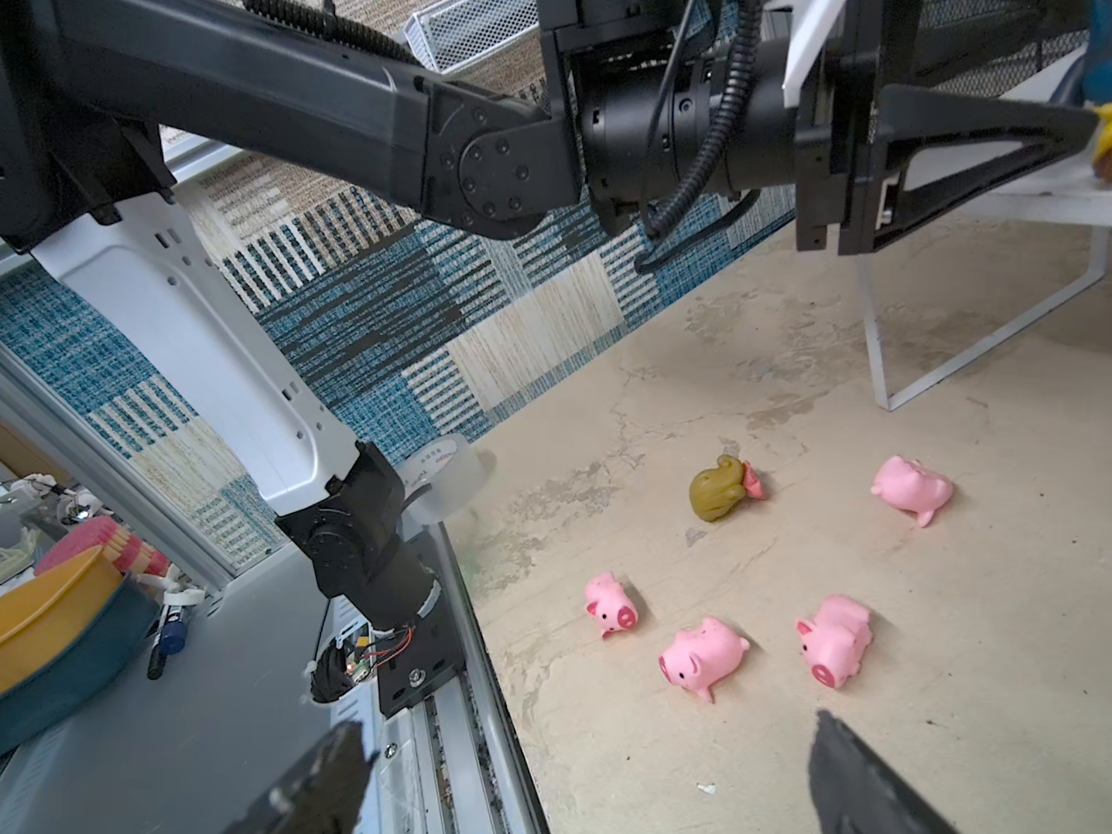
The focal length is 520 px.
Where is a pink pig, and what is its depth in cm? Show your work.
Position in the image: (707, 649)
Edge pixels: (681, 686), (724, 624)
Size in pixels = √((724 − 681)² + (686 − 624)²) = 75 px
Actual size ≈ 4.1 cm
Distance from the camera = focal length × actual size ÷ size in pixels = 520 × 4.1 ÷ 75 = 28.4 cm
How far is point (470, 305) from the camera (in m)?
0.719
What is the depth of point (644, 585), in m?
0.387
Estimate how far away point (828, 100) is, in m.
0.210
